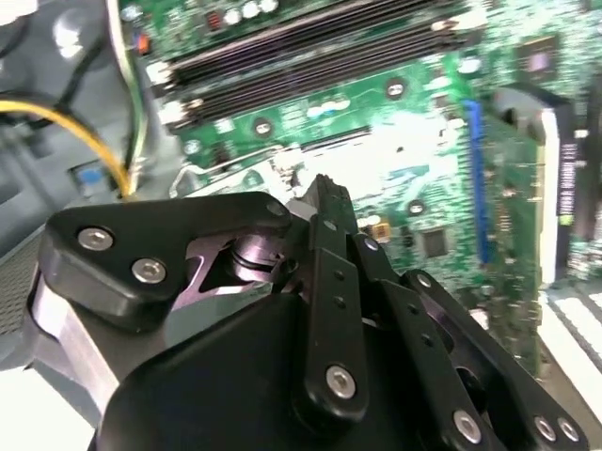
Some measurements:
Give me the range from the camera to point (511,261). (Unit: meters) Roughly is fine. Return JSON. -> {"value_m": 0.19}
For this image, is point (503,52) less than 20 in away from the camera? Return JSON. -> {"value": true}
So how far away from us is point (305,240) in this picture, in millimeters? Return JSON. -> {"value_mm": 115}
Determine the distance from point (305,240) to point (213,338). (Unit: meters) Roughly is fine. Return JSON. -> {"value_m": 0.05}
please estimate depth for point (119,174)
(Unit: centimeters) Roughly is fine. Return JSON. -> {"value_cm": 20}
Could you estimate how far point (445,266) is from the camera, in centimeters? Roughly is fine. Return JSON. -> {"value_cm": 26}
